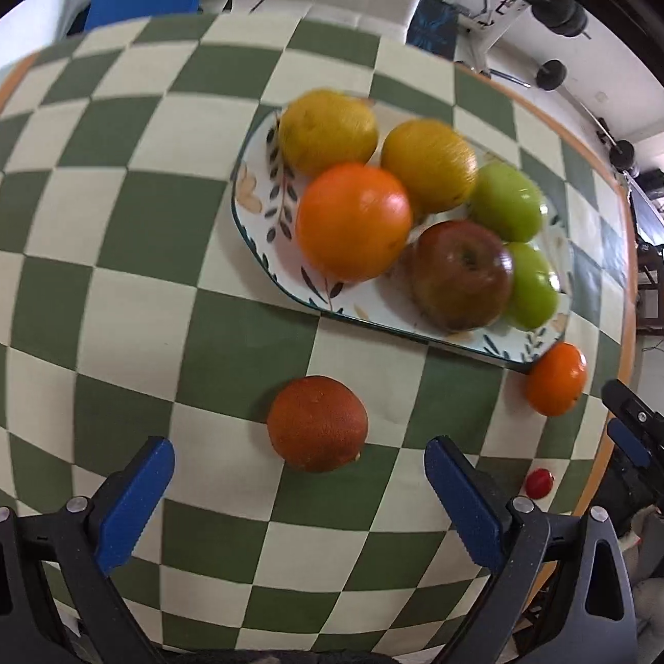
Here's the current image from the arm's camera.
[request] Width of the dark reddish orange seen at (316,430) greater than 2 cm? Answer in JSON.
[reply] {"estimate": true}
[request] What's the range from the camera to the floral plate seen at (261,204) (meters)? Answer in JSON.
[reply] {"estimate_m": 0.169}
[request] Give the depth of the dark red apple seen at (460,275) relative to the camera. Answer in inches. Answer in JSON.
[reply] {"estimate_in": 5.5}
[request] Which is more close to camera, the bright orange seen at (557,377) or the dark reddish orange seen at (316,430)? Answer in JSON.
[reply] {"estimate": "dark reddish orange"}
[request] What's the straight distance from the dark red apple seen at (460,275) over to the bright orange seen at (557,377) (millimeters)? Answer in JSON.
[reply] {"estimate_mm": 130}
